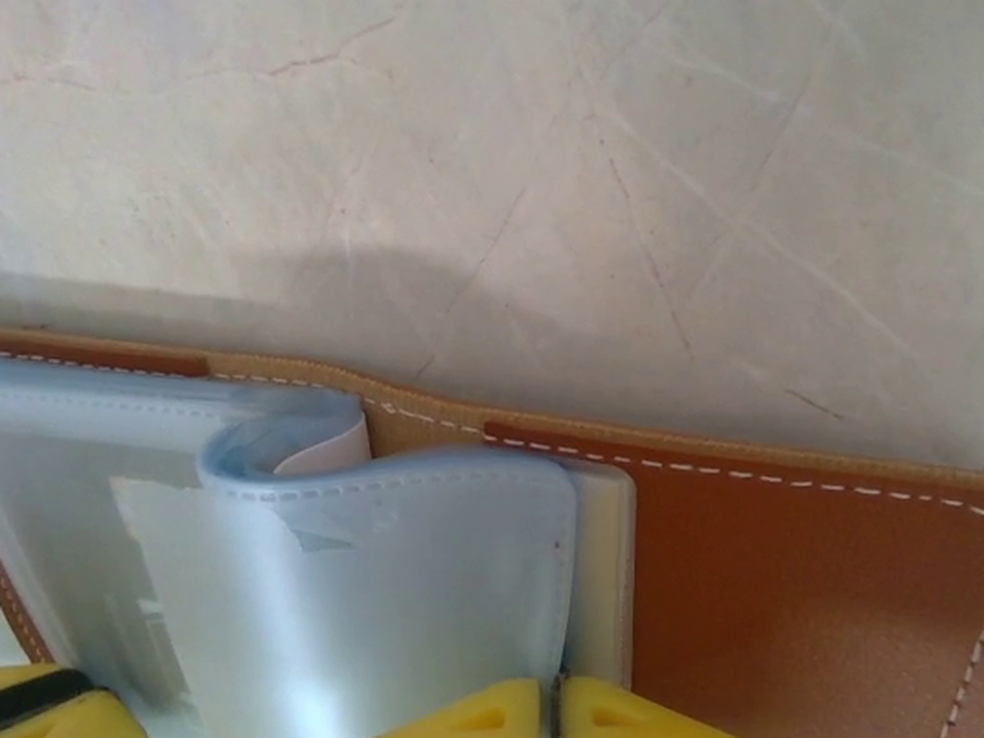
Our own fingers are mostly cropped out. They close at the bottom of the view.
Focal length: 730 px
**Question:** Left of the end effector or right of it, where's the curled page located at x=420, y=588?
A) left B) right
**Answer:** A

